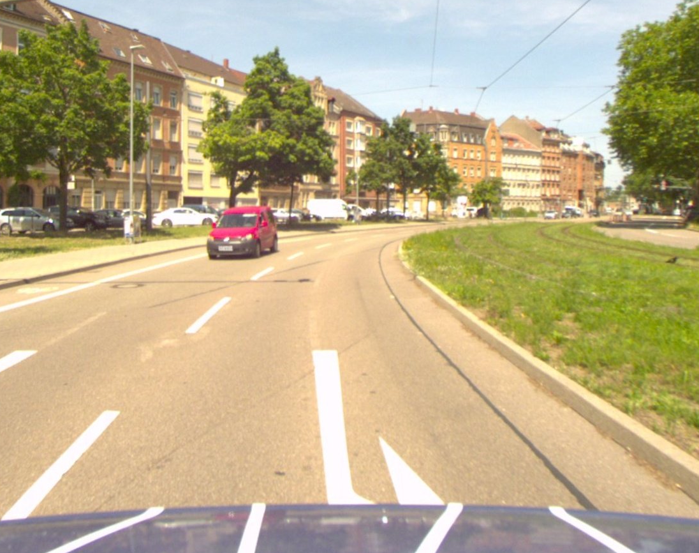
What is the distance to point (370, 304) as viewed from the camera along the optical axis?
1011 centimetres

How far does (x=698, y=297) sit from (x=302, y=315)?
6.58 m

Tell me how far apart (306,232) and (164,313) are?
101 feet

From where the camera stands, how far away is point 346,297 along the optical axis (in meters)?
11.0

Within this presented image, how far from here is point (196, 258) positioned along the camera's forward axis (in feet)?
67.1

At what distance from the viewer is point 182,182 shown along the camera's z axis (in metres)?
56.4

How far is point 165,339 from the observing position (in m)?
7.55

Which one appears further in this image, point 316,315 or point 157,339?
point 316,315

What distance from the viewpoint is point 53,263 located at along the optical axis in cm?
1673

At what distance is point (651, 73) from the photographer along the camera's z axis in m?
43.3

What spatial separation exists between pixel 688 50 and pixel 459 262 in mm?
37444

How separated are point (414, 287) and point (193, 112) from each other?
168 ft

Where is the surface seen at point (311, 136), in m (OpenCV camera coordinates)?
(-3.00, -9.89, 40.28)

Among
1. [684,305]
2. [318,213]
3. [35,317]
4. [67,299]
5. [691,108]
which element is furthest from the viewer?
[318,213]

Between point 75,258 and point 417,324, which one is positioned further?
point 75,258

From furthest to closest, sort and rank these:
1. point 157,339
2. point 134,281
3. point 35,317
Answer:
1. point 134,281
2. point 35,317
3. point 157,339

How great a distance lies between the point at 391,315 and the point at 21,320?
5905 mm

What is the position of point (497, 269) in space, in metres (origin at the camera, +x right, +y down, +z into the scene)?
(3.36, -0.22, 14.67)

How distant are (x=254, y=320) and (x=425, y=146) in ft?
194

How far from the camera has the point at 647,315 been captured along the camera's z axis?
361 inches

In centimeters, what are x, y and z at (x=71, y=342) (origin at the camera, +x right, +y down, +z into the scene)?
(-370, 88, 728)

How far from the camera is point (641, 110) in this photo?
45.1 m

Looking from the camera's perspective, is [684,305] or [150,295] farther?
[150,295]
